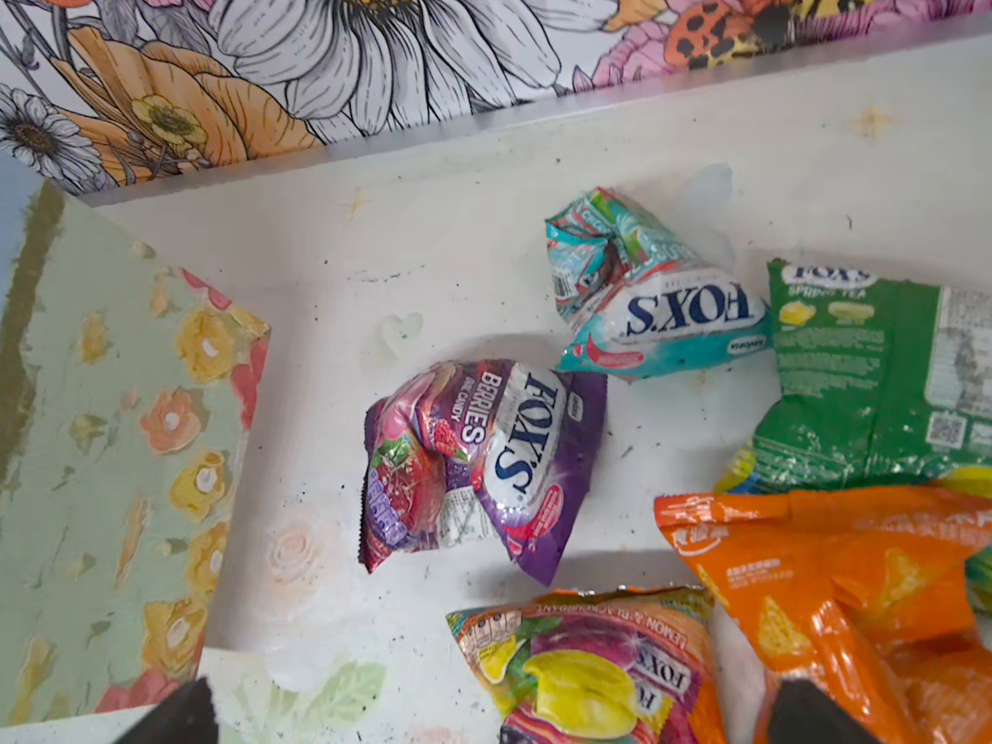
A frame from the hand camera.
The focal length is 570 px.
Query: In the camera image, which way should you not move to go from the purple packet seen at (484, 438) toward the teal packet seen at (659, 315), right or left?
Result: left
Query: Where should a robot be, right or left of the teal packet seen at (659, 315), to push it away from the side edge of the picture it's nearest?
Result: right
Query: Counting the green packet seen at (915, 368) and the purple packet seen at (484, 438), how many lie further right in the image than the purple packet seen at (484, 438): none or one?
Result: one
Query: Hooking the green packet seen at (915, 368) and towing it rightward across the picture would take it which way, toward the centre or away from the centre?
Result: away from the centre
